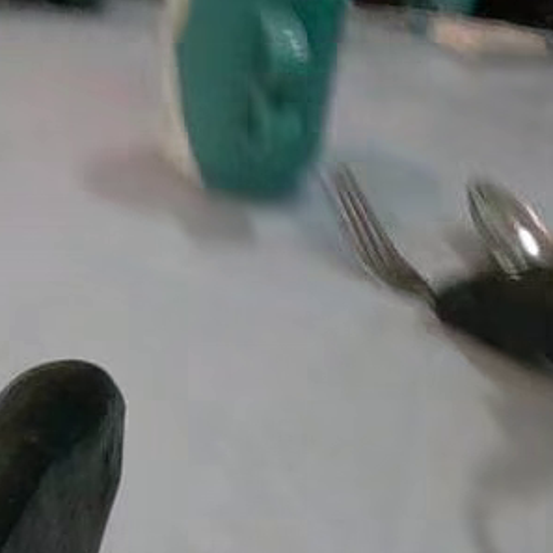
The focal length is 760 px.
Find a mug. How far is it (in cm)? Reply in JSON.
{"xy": [257, 64], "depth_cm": 30.8}
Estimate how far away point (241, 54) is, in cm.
31.1
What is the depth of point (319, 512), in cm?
20.3
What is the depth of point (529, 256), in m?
0.33
